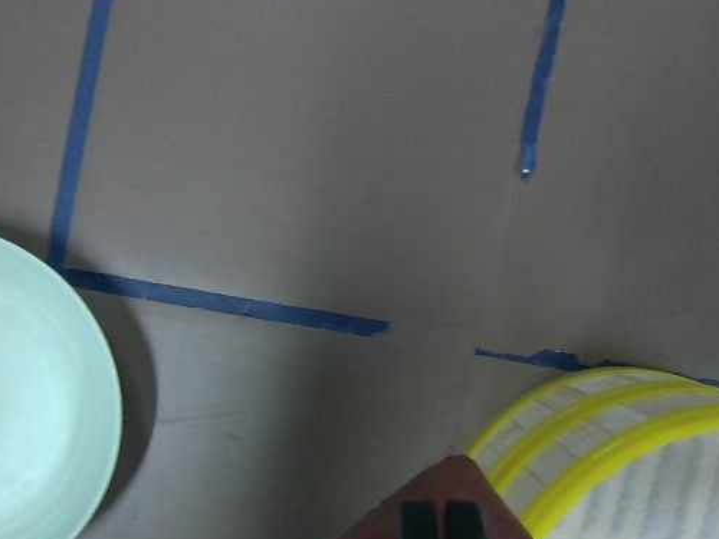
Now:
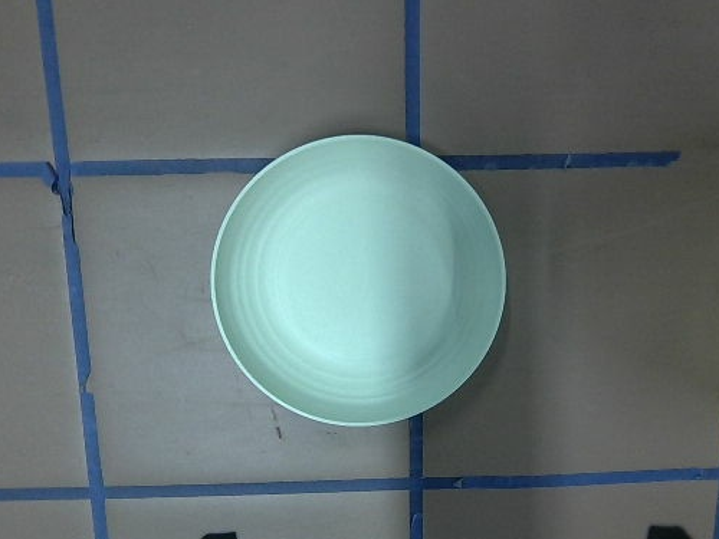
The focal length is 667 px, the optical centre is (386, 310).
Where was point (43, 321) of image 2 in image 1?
out of view
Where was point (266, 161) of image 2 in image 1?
out of view
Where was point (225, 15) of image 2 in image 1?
out of view
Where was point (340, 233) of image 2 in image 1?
out of view
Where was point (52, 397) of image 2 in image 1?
out of view
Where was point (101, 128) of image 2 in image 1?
out of view
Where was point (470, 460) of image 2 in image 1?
out of view
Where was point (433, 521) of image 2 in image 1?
out of view
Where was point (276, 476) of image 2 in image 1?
out of view
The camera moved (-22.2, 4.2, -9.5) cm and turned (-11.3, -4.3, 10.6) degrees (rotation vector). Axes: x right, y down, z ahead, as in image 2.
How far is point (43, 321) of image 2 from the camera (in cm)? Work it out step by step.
Same point in image 1: out of view, so can't triangulate
Depth ≈ 47.4 cm
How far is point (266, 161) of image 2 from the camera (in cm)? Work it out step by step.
Same point in image 1: out of view, so can't triangulate
Depth ≈ 45.6 cm
